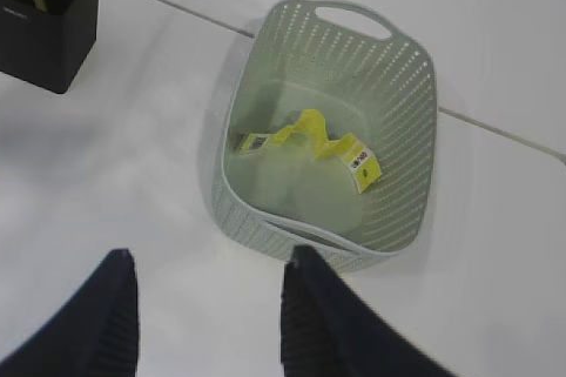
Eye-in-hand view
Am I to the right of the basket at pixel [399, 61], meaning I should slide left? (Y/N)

N

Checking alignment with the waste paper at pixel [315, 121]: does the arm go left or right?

right

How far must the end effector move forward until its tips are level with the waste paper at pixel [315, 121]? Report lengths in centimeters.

35.6cm

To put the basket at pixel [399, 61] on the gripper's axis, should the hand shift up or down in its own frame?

down

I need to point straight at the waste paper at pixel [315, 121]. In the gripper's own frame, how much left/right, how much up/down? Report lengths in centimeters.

right: 9.8cm; down: 11.4cm

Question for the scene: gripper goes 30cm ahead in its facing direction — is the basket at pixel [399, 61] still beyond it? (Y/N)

Y

